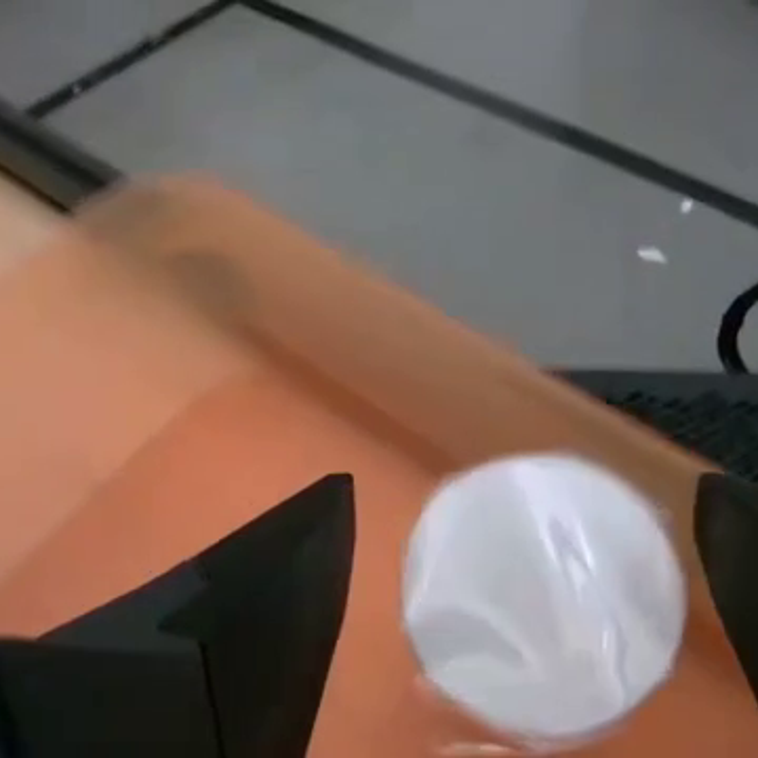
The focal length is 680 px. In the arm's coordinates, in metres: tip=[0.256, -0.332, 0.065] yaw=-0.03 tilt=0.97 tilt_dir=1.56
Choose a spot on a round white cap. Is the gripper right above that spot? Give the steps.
Round white cap: pixel (544, 601)
Spot straight below the gripper: (522, 507)
Error right in the image ≈ 0.002 m
Error up in the image ≈ -0.016 m
Image right, in the arm's axes = (cos(yaw), sin(yaw)) = (cos(-0.03), sin(-0.03)) = (1.000, -0.030)
Image up, in the arm's axes = (-sin(yaw), cos(yaw)) = (0.030, 1.000)
Move = error right · image right + error up · image up = 0.002 · (1.000, -0.030) + (-0.016) · (0.030, 1.000) = (0.002, -0.016) m
New position = tip + move = (0.256, -0.332) + (0.002, -0.016) = (0.258, -0.348) m
Distance to move = √(0.002² + (-0.016)²) = 0.016 m
Lined up (within 0.02 m)? 0.016 < 0.02, so yes
